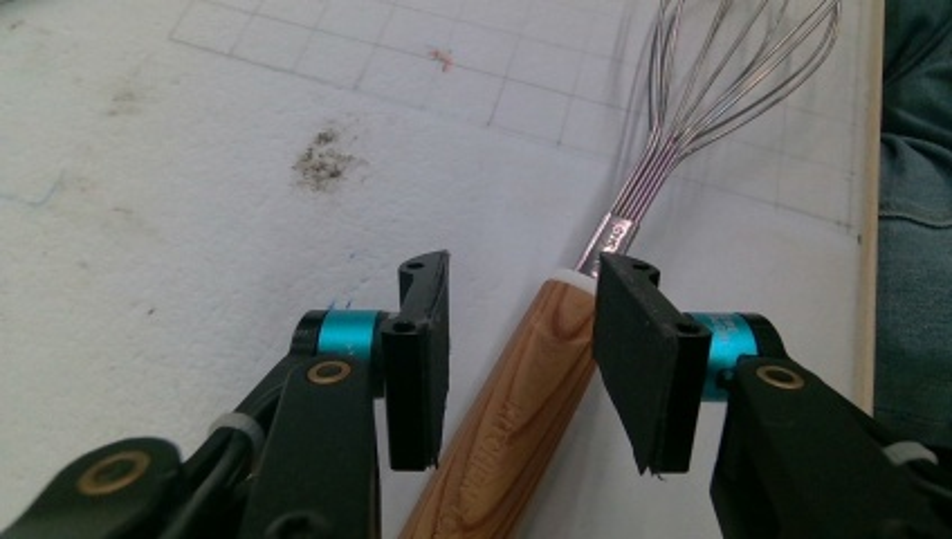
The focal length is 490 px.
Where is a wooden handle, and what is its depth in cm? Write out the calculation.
Location: (474, 499)
Opposite edges: (475, 403), (555, 448)
Size in the image = √((555 - 475)² + (448 - 403)²) = 92 px
Actual size ≈ 2.3 cm
Depth = focal length × actual size / size in the image = 490 × 2.3 / 92 = 12.2 cm
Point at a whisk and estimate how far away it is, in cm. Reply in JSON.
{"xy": [706, 102], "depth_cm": 16.6}
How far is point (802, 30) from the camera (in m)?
0.177
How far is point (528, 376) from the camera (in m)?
0.124
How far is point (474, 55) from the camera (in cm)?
17.1
